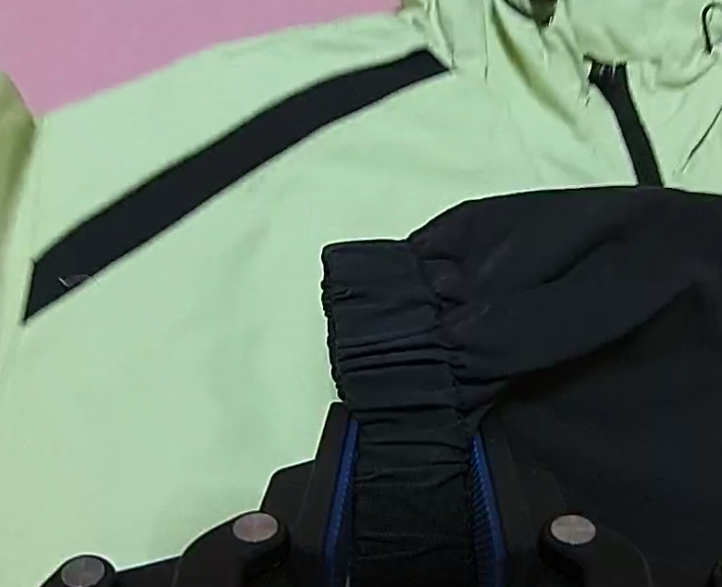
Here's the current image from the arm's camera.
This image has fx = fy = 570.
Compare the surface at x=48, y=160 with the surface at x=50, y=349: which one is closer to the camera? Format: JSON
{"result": "surface at x=50, y=349"}
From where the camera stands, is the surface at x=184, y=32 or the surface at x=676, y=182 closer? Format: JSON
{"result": "surface at x=676, y=182"}
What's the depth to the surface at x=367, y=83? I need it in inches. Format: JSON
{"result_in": 9.4}
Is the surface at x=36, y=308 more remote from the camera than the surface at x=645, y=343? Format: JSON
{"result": true}
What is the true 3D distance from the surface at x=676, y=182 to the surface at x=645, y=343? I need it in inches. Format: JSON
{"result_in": 4.3}
